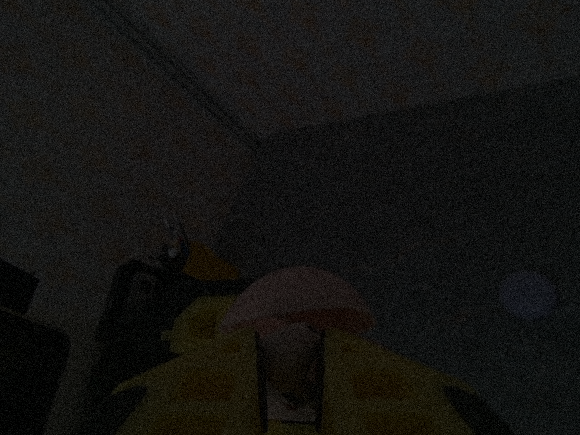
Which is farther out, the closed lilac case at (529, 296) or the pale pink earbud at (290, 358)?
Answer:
The closed lilac case is the farther one.
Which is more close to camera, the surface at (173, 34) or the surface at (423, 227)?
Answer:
The surface at (423, 227) is closer.
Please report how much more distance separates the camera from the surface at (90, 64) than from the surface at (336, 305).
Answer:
Depth difference is 58.3 centimeters.
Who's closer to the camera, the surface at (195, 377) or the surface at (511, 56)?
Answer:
The surface at (195, 377) is closer.
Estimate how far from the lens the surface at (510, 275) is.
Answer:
Looks like 36.7 centimeters.
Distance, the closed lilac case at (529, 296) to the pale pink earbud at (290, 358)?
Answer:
Around 35.1 centimeters.
